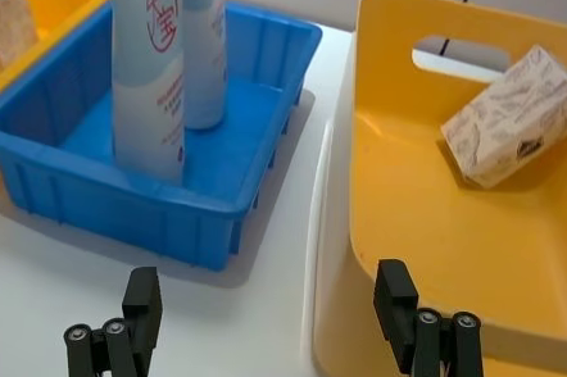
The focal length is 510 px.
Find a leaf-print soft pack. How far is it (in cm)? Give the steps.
Pixel: (518, 114)
Opposite edges: (486, 89), (539, 153)
Size in the image = √((539 - 486)² + (153 - 89)²) = 83 px
Physical size ≈ 6.8 cm
Distance = focal length × physical size / size in the image = 510 × 6.8 / 83 = 41.8 cm
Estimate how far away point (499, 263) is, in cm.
37.1
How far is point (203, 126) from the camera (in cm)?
42.2
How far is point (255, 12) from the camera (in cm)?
43.9
